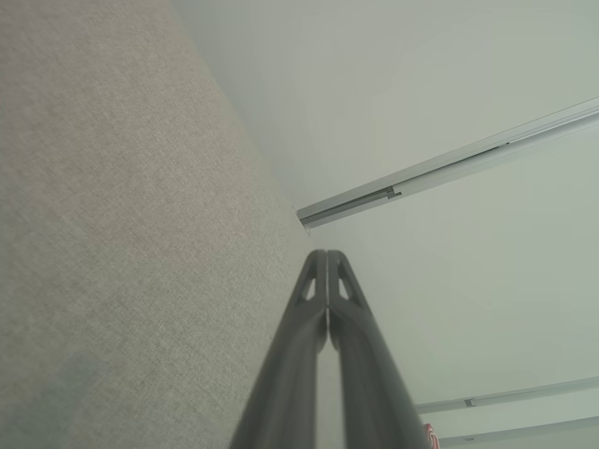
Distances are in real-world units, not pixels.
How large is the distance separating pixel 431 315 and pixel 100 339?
0.951m

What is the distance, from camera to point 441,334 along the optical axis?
951 millimetres

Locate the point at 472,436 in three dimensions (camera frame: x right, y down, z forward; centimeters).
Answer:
(66.6, 82.4, 107.8)

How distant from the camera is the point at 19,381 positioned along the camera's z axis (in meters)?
0.121

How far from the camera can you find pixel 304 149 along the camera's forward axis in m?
0.712

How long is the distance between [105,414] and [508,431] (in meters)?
1.425

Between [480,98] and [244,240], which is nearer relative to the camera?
[244,240]

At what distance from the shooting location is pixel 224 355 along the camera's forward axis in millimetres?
210

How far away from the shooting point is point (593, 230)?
2.302ft

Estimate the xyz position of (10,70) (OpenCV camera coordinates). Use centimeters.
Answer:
(-14.1, -7.6, 16.0)

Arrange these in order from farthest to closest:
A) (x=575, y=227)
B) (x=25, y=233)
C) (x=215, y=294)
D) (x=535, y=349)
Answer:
(x=535, y=349) > (x=575, y=227) > (x=215, y=294) > (x=25, y=233)

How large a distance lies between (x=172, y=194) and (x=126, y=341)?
4.02 inches

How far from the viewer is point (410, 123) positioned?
0.649 meters

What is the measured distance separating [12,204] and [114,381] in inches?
3.57

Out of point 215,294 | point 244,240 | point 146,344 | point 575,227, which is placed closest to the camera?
point 146,344

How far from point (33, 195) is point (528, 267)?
1000 millimetres

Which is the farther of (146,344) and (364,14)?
(364,14)

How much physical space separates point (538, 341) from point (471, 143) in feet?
2.450

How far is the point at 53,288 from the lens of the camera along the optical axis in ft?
0.467

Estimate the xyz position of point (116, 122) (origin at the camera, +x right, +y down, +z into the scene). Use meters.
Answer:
(-0.114, -0.064, 0.205)

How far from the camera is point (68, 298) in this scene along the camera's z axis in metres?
0.146

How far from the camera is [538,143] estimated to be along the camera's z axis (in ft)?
2.059
